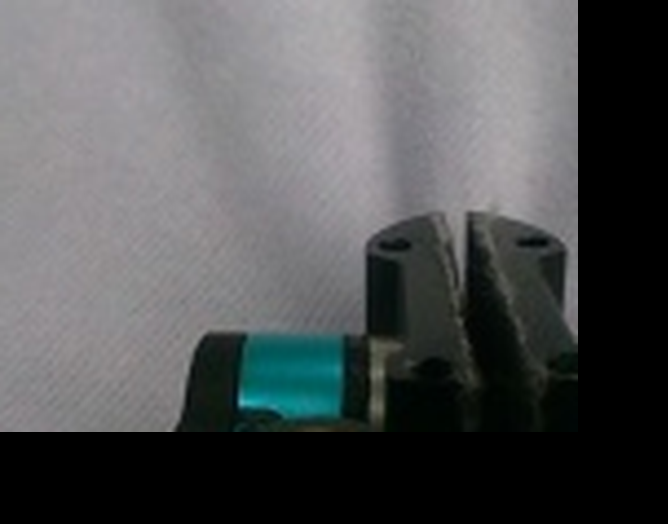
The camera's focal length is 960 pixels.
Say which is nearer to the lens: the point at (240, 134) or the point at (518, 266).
the point at (518, 266)
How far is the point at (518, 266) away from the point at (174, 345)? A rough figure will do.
4cm
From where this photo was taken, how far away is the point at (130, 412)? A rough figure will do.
11cm
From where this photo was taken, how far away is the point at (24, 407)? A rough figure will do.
12cm
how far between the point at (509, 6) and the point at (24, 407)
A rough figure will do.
8cm
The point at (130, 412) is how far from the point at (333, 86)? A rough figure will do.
5cm
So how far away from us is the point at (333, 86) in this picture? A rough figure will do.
13cm
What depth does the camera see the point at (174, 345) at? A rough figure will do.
10cm
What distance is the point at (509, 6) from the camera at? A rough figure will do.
14cm
